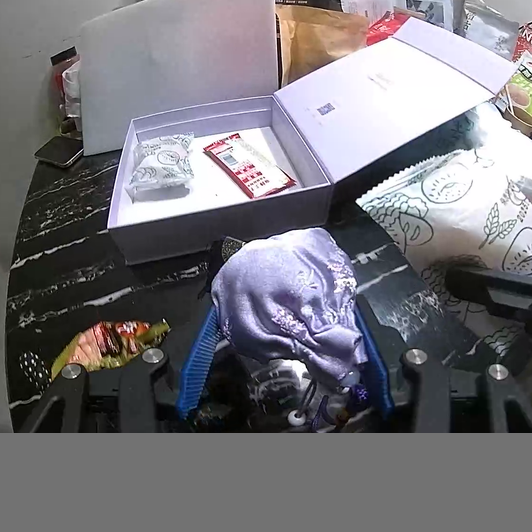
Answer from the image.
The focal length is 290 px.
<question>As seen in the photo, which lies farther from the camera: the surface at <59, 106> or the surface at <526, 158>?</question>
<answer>the surface at <59, 106></answer>
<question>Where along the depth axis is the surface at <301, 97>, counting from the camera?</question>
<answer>15.1 in</answer>
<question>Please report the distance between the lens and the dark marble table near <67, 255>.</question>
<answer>11.7 in</answer>
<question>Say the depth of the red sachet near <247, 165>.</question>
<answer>14.8 in</answer>
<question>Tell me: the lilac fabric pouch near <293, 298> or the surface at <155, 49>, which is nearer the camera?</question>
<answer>the lilac fabric pouch near <293, 298></answer>
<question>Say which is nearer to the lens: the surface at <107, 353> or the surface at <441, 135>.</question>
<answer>the surface at <107, 353></answer>
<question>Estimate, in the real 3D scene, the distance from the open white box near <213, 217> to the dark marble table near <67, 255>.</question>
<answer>8.1 in</answer>
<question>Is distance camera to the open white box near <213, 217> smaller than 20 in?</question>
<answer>yes</answer>
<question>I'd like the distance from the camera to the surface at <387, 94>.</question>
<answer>12.2 in</answer>
